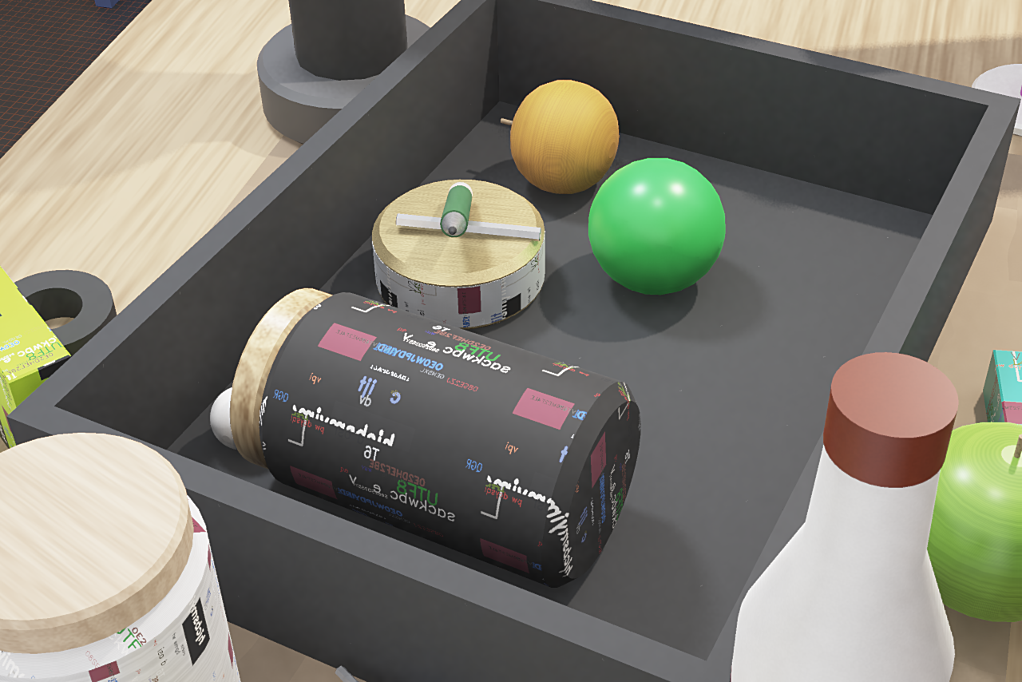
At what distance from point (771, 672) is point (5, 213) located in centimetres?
56.1

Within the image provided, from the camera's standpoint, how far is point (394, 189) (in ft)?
2.625

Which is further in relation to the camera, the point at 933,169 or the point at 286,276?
the point at 933,169

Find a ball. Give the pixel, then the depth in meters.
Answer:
(656, 226), 0.704 meters

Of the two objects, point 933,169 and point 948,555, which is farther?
point 933,169

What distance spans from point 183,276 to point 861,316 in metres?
0.324

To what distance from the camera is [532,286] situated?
73.6 cm

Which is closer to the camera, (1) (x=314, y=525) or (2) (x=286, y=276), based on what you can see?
(1) (x=314, y=525)

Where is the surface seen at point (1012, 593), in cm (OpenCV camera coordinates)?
(18.6, 9.4, 55.9)

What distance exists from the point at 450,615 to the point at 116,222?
0.380 meters

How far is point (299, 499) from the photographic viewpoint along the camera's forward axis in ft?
2.132

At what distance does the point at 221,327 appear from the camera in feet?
2.249

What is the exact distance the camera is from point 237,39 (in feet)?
3.139

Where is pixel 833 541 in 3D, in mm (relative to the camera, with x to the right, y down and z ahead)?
(82, 51, 381)

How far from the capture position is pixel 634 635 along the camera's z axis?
50.3 centimetres

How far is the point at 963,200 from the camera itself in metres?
0.683

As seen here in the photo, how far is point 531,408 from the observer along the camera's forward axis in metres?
0.568

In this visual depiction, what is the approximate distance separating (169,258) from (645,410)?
10.64 inches
